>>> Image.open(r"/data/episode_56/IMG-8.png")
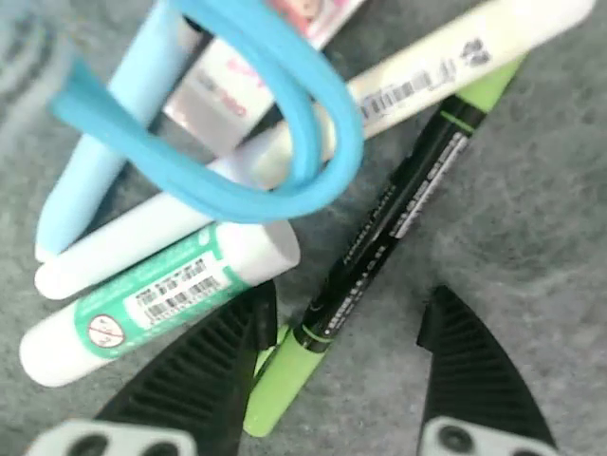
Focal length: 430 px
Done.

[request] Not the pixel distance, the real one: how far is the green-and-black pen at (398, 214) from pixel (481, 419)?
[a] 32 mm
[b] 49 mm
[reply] b
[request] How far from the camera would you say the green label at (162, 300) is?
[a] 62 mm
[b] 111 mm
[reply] b
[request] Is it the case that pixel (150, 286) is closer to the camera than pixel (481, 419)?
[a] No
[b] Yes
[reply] a
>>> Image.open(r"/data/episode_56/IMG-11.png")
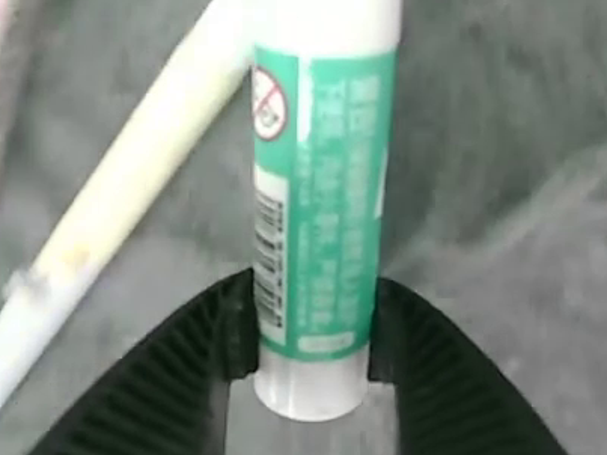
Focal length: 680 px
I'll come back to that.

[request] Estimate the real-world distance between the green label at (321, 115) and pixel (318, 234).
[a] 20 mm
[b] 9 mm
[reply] a
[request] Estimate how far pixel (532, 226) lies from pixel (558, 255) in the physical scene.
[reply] 9 mm.
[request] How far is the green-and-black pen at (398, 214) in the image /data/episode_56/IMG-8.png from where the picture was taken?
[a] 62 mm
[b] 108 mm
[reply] b
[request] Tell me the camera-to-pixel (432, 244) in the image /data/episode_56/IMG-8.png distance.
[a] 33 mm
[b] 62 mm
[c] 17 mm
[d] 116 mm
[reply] d
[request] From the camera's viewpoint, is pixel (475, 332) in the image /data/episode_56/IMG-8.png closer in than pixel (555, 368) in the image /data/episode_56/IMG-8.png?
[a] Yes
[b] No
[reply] a
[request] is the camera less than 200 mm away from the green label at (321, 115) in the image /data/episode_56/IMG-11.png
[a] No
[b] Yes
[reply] b
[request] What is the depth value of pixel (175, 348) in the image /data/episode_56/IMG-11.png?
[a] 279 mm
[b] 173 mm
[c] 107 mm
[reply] c
